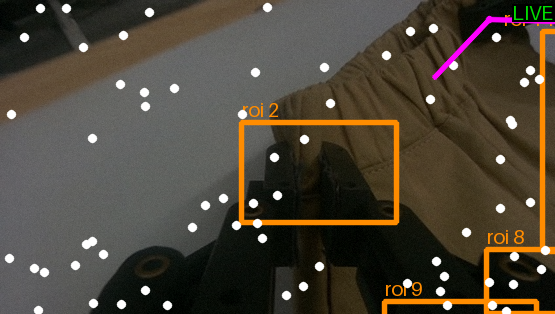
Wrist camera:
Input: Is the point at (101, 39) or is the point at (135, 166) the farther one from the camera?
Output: point at (101, 39)
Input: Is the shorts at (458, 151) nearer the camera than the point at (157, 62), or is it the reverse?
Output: shorts at (458, 151)
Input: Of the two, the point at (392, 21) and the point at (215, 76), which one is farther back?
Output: point at (392, 21)
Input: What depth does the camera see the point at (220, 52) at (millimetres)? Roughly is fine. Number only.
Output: 306
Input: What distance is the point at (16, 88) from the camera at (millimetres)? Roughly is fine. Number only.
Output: 301
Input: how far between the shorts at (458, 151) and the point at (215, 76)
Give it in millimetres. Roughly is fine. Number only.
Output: 221
